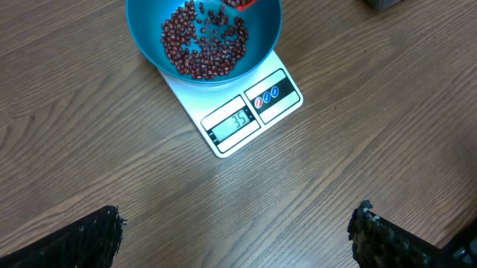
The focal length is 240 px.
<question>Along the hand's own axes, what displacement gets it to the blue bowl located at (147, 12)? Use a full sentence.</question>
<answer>Measured from the fingertips in the tool frame, the blue bowl located at (147, 12) lies 10.9 centimeters to the left, 7.7 centimeters up and 24.9 centimeters forward.</answer>
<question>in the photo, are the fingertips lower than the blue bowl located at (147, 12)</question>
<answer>Yes.</answer>
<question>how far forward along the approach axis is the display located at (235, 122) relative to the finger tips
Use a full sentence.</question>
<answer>Along where the gripper points, the separation between its tips and the display located at (235, 122) is 23.7 centimeters.</answer>
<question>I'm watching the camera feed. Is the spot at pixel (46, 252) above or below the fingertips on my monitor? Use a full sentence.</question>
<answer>The spot at pixel (46, 252) appears below the fingertips in the frame.</answer>
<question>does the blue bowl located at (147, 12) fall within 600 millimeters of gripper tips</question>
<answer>Yes</answer>
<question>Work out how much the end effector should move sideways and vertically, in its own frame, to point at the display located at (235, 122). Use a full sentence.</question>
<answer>The alignment correction needed for the display located at (235, 122) in gripper coordinates is 0.5 centimeters to the left and 6.0 centimeters down.</answer>
